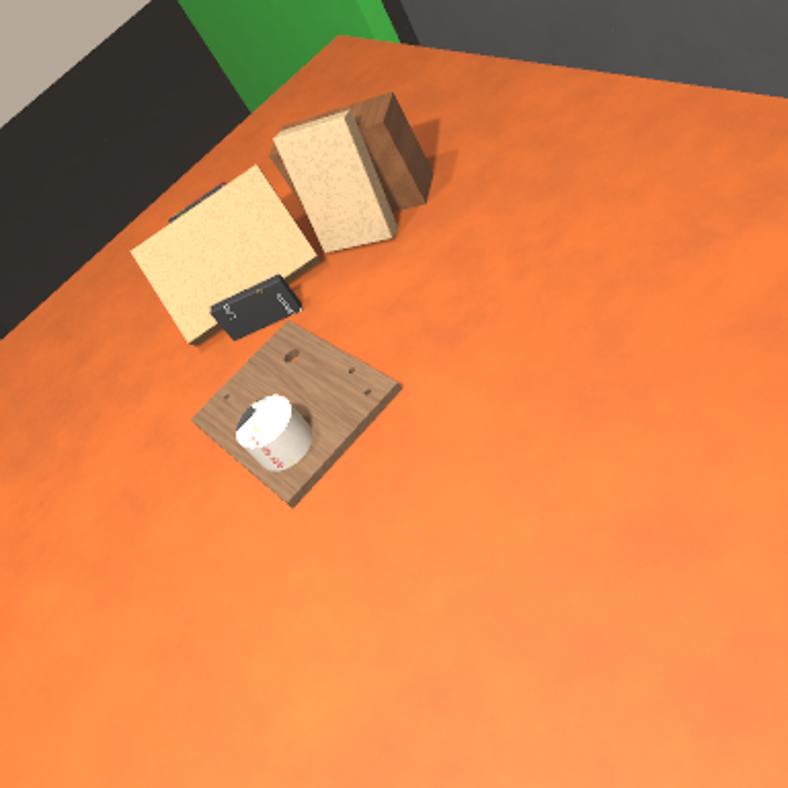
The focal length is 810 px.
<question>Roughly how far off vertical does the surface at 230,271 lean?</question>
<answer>50°</answer>
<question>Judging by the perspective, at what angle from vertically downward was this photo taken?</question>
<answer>46°</answer>
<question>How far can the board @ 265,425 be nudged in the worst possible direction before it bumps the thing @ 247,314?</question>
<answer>1.3 cm</answer>
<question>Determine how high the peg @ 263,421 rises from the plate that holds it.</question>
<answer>3.0 cm</answer>
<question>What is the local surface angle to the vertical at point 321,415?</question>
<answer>89°</answer>
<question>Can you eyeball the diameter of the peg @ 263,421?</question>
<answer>4.5 cm</answer>
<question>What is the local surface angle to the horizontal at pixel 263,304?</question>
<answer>90°</answer>
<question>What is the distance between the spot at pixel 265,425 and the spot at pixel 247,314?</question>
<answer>15.8 cm</answer>
